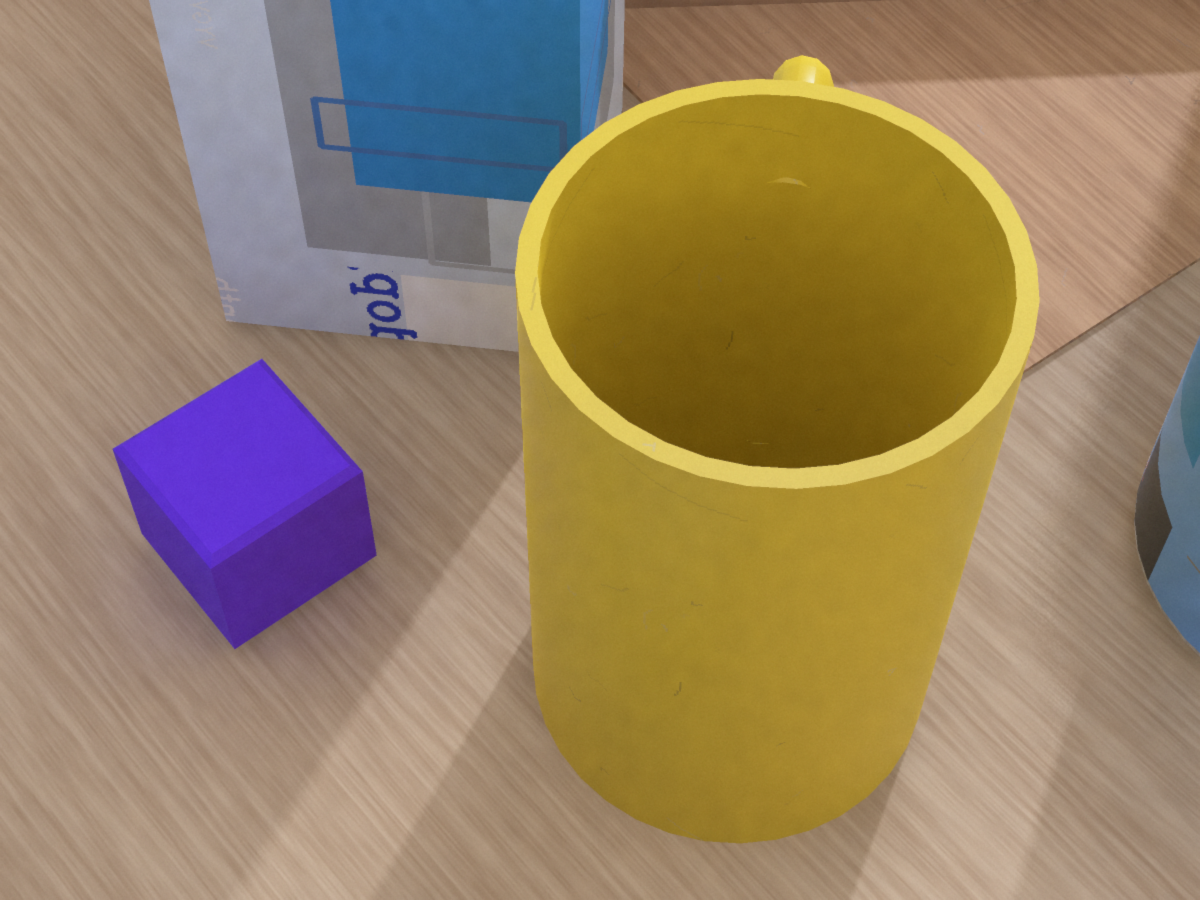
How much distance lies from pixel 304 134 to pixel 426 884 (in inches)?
5.16

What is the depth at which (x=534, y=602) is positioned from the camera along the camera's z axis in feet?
1.081

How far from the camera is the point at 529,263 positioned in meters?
0.272

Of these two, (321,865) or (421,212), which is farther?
(421,212)

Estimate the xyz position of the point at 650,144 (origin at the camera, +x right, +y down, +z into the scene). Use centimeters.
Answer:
(0.7, -4.4, 29.2)

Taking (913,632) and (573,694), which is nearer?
(913,632)

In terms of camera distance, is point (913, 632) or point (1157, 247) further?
point (1157, 247)

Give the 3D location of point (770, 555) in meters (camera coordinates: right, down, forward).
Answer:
(0.022, 0.014, 0.266)

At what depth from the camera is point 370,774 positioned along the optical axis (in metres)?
0.351

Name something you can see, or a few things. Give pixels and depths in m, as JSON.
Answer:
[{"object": "mug", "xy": [758, 350], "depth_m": 0.340}]

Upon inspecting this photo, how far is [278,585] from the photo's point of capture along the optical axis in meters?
0.358

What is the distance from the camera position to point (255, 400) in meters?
0.357

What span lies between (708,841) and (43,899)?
112 mm

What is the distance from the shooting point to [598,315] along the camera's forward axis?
1.034 feet

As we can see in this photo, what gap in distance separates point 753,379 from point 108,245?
0.148 m

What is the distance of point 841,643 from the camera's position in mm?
290

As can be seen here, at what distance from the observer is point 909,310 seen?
31.3cm

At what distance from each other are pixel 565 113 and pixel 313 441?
0.071m
